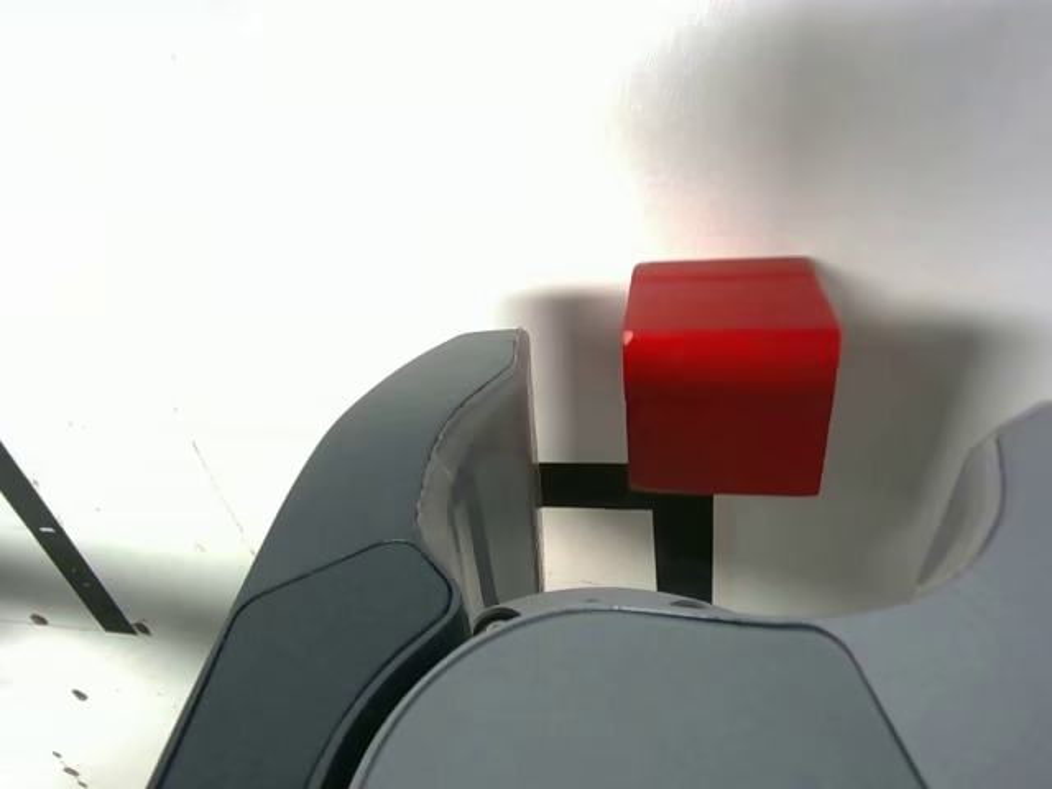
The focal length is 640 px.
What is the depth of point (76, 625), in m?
0.316
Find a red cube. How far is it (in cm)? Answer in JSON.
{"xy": [730, 377], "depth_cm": 12.4}
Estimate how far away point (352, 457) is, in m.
0.090
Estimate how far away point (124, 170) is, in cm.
17.4
